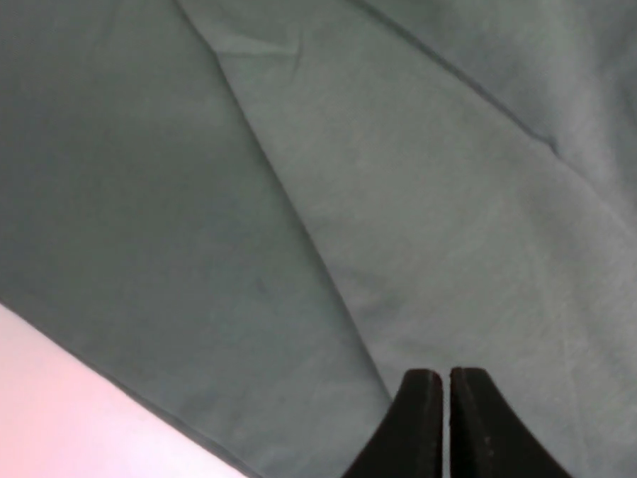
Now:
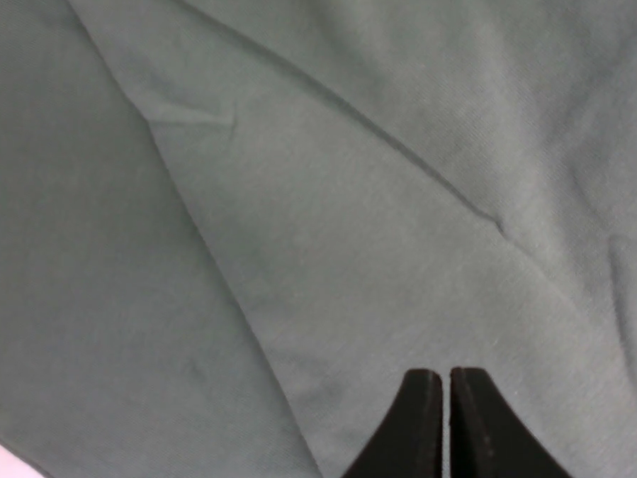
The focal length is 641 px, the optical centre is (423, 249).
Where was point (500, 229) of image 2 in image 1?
[554, 150]
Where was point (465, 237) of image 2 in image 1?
[520, 159]
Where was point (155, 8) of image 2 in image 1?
out of view
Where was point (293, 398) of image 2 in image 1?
[355, 311]
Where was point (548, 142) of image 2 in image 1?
[602, 67]
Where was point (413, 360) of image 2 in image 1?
[467, 277]
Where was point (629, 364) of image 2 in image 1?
out of view
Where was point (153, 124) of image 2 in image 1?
[221, 55]
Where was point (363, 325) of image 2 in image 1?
[421, 243]
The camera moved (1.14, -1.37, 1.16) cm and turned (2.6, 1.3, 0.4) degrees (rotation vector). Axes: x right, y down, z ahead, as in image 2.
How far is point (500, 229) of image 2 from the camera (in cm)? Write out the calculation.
In image 1: (554, 150)
Lens distortion: small
Without the rotation = (554, 150) rotated by (-2.6, -1.3, -0.4) degrees = (538, 179)
Disparity in y = 179 - 229 = -50 px
Pixels from centre = 179 - 249 = -70 px
Depth = (focal length × move down - pixels from centre × move ahead) / disparity = (641 × (-1.37) - (-70) × 1.16) / (-50) = (-878.17 - (-81.2)) / (-50) = -796.97 / (-50) = 15.9 cm
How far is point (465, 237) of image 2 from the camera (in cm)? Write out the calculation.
In image 1: (520, 159)
Lens distortion: small
Without the rotation = (520, 159) rotated by (-2.6, -1.3, -0.4) degrees = (504, 188)
Disparity in y = 188 - 237 = -49 px
Pixels from centre = 188 - 249 = -61 px
Depth = (focal length × move down - pixels from centre × move ahead) / disparity = (641 × (-1.37) - (-61) × 1.16) / (-49) = (-878.17 - (-70.76)) / (-49) = -807.41 / (-49) = 16.5 cm
